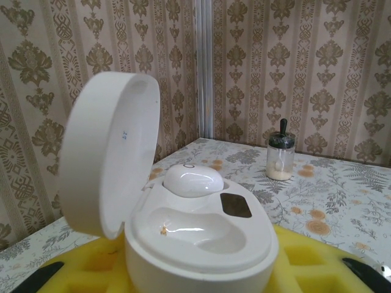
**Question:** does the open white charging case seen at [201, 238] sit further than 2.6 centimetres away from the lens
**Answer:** Yes

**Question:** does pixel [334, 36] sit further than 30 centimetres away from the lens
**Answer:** Yes

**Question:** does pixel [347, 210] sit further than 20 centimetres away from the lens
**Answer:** Yes

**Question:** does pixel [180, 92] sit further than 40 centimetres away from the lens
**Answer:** Yes

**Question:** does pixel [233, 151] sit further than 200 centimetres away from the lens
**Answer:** No

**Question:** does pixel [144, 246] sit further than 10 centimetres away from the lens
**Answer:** No

